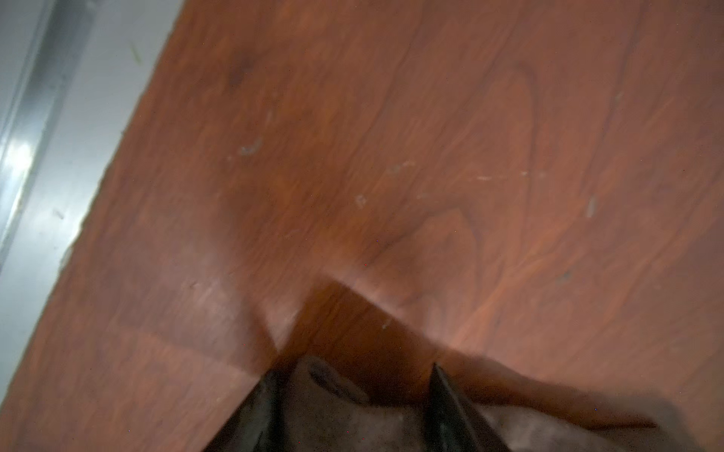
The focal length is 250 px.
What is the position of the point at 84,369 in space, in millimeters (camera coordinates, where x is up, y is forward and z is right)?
(-42, 81, -88)

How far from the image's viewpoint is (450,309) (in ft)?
0.319

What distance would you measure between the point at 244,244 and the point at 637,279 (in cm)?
16.0

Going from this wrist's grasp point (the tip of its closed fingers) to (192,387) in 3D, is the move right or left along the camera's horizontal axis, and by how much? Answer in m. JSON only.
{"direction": "left", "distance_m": 0.059}

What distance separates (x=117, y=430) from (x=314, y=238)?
0.326 feet

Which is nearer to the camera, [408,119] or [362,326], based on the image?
[408,119]

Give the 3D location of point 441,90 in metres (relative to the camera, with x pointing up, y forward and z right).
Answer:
(0.037, 0.070, 0.024)

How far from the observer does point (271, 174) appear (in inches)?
2.76

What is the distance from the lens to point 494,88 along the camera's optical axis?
73 mm

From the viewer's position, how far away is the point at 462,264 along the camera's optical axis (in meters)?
0.091

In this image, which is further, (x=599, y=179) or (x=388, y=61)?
(x=599, y=179)

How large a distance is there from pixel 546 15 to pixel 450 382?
104mm

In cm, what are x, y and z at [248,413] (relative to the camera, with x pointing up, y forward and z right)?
(-4.7, 7.0, -3.0)

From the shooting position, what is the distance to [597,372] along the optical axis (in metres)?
0.128

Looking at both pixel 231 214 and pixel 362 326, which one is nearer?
pixel 231 214

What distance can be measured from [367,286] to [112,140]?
7.9 cm

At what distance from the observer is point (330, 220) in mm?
77

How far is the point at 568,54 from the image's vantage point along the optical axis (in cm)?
7.3

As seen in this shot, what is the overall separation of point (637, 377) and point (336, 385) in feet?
0.542

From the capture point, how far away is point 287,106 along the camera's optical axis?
65mm

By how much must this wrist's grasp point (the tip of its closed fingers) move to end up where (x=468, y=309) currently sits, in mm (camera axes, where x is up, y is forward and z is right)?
(22, 4, 43)

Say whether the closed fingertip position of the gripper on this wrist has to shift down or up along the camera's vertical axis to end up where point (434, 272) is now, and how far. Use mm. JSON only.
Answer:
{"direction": "up", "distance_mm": 36}

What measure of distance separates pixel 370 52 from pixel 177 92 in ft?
0.157

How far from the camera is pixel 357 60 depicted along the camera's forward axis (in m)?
0.065

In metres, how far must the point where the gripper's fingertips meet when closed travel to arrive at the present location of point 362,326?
0.018
